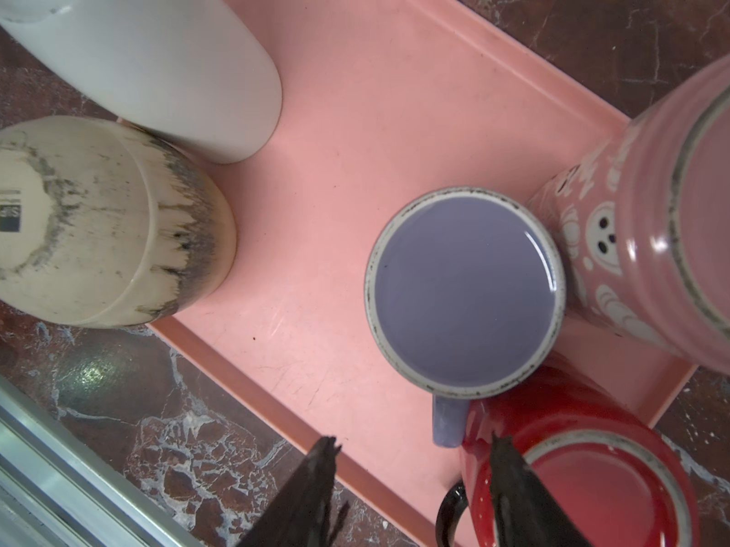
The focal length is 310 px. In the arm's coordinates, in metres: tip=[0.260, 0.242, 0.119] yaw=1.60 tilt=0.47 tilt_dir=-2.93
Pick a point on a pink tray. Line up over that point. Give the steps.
Pink tray: pixel (421, 103)
Spot straight below the gripper: (427, 358)
Error right in the image ~ -0.004 m
Error up in the image ~ 0.154 m
Image right, in the arm's axes = (cos(yaw), sin(yaw)) = (cos(1.60), sin(1.60)) = (-0.029, 1.000)
Image up, in the arm's axes = (-sin(yaw), cos(yaw)) = (-1.000, -0.029)
Move = error right * image right + error up * image up = -0.004 * (-0.029, 1.000) + 0.154 * (-1.000, -0.029) = (-0.154, -0.008) m
Goal = tip + move = (0.260, 0.242) + (-0.154, -0.008) = (0.106, 0.234) m
Length of the move = sqrt((-0.154)**2 + (-0.008)**2) = 0.154 m
Lined up to begin with (within 0.02 m)? 0.154 >= 0.02, so no
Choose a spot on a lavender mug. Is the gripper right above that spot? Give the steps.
Lavender mug: pixel (464, 272)
Spot straight below the gripper: (427, 358)
Error right in the image ~ 0.018 m
Error up in the image ~ 0.053 m
Image right, in the arm's axes = (cos(yaw), sin(yaw)) = (cos(1.60), sin(1.60)) = (-0.029, 1.000)
Image up, in the arm's axes = (-sin(yaw), cos(yaw)) = (-1.000, -0.029)
Move = error right * image right + error up * image up = 0.018 * (-0.029, 1.000) + 0.053 * (-1.000, -0.029) = (-0.054, 0.016) m
Goal = tip + move = (0.260, 0.242) + (-0.054, 0.016) = (0.206, 0.258) m
Length of the move = sqrt((-0.054)**2 + 0.016**2) = 0.056 m
Lined up (within 0.02 m)? 0.056 >= 0.02, so no
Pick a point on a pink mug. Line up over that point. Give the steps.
Pink mug: pixel (701, 221)
Spot straight below the gripper: (427, 358)
Error right in the image ~ 0.075 m
Error up in the image ~ 0.064 m
Image right, in the arm's axes = (cos(yaw), sin(yaw)) = (cos(1.60), sin(1.60)) = (-0.029, 1.000)
Image up, in the arm's axes = (-sin(yaw), cos(yaw)) = (-1.000, -0.029)
Move = error right * image right + error up * image up = 0.075 * (-0.029, 1.000) + 0.064 * (-1.000, -0.029) = (-0.066, 0.073) m
Goal = tip + move = (0.260, 0.242) + (-0.066, 0.073) = (0.194, 0.315) m
Length of the move = sqrt((-0.066)**2 + 0.073**2) = 0.098 m
Lined up to begin with (within 0.02 m)? 0.098 >= 0.02, so no
